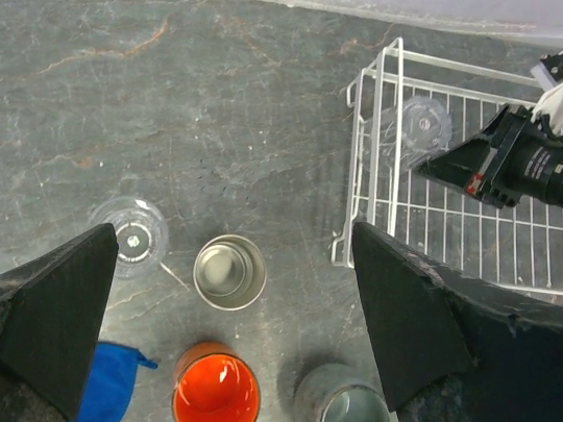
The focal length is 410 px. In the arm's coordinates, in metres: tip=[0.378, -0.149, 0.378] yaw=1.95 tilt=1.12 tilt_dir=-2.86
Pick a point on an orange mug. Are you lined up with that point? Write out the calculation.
Orange mug: at (217, 393)
Spot straight below the gripper: (179, 263)
Error right in the picture ≈ 0.045 m
Error up in the picture ≈ -0.146 m
Picture right, in the arm's axes = (cos(yaw), sin(yaw)) = (cos(1.95), sin(1.95)) = (-0.370, 0.929)
Picture up, in the arm's axes = (-sin(yaw), cos(yaw)) = (-0.929, -0.370)
Move = error right × picture right + error up × picture up = 0.045 × (-0.370, 0.929) + (-0.146) × (-0.929, -0.370) = (0.119, 0.096) m
Goal = tip + move = (0.378, -0.149) + (0.119, 0.096) = (0.497, -0.053) m
Distance to move = √(0.119² + 0.096²) = 0.153 m
Lined up (within 0.02 m)? 0.153 ≥ 0.02, so no
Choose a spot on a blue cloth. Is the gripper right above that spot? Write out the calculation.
Blue cloth: at (111, 382)
Spot straight below the gripper: (179, 263)
Error right in the picture ≈ -0.074 m
Error up in the picture ≈ -0.131 m
Picture right, in the arm's axes = (cos(yaw), sin(yaw)) = (cos(1.95), sin(1.95)) = (-0.370, 0.929)
Picture up, in the arm's axes = (-sin(yaw), cos(yaw)) = (-0.929, -0.370)
Move = error right × picture right + error up × picture up = -0.074 × (-0.370, 0.929) + (-0.131) × (-0.929, -0.370) = (0.149, -0.020) m
Goal = tip + move = (0.378, -0.149) + (0.149, -0.020) = (0.527, -0.169) m
Distance to move = √(0.149² + (-0.020)²) = 0.150 m
Lined up (within 0.02 m)? 0.150 ≥ 0.02, so no
